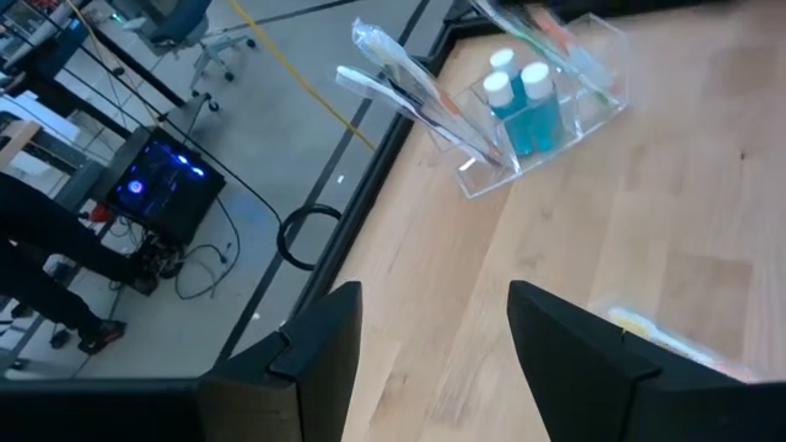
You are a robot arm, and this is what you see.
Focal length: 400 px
How far off is the white cap at (x=538, y=86) from the fingertips in each gripper direction?
Answer: Right by 11.0 centimeters, up by 5.1 centimeters, forward by 25.9 centimeters.
